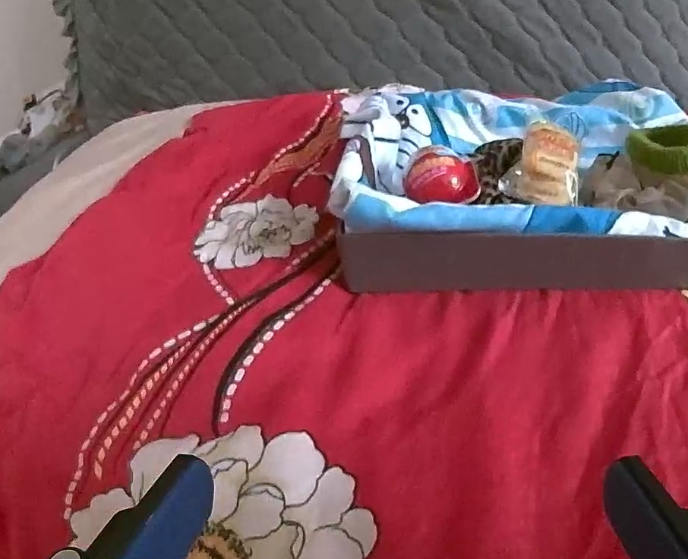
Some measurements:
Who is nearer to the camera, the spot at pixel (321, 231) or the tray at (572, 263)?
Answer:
tray at (572, 263)
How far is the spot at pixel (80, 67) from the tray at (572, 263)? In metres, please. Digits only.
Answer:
0.80
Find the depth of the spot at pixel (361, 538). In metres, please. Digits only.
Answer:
0.15
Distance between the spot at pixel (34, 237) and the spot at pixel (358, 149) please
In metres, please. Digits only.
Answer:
0.32
